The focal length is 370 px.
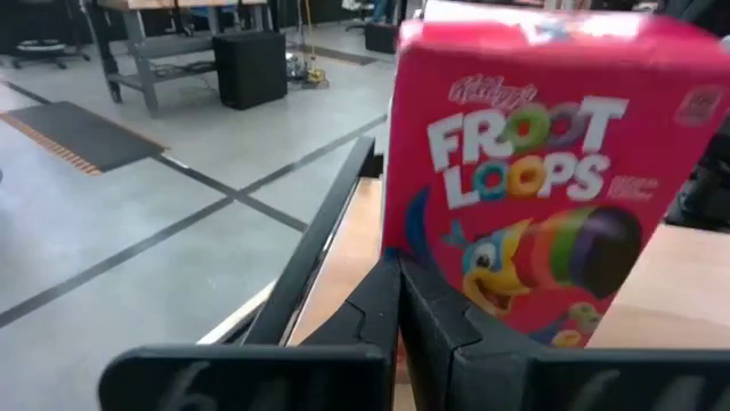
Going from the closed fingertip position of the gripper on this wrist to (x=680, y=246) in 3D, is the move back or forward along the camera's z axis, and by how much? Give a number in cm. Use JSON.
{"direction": "forward", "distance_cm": 12.2}

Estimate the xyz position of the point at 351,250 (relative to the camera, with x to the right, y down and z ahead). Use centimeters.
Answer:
(-0.9, 2.3, 20.6)

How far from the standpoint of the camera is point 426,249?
0.10 metres

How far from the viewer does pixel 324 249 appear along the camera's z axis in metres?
0.20

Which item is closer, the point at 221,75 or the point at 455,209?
the point at 455,209

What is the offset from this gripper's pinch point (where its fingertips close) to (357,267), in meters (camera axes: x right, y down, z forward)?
(-0.015, 0.012, 0.085)

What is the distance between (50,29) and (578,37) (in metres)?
4.97

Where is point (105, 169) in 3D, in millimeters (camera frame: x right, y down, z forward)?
(-1542, -228, 2153)

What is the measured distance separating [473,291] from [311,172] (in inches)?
88.81

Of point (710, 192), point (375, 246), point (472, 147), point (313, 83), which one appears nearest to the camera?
point (472, 147)

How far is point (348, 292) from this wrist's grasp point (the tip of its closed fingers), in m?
0.07

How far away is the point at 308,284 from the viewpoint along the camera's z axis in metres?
0.18

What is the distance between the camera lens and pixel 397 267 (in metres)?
0.10

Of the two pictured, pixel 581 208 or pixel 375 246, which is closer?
pixel 581 208

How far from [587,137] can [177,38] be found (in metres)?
3.63

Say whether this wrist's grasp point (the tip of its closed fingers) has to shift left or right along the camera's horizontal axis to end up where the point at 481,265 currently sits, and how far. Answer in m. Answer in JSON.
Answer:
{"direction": "right", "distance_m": 0.022}

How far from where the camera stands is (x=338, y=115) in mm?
3131

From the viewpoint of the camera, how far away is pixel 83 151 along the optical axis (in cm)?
231.0

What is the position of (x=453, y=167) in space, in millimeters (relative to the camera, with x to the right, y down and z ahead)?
(21, -10, 89)

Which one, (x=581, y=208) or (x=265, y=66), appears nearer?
(x=581, y=208)

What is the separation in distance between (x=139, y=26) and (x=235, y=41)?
64.7cm

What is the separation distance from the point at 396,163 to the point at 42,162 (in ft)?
9.37

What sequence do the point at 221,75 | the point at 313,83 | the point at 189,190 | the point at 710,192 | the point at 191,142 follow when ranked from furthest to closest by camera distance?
the point at 313,83 → the point at 221,75 → the point at 191,142 → the point at 189,190 → the point at 710,192

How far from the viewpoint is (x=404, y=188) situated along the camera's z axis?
0.302ft

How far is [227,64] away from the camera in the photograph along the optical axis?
2.91 metres

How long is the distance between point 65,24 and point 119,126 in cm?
194.0

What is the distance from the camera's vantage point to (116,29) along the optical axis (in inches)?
118.43
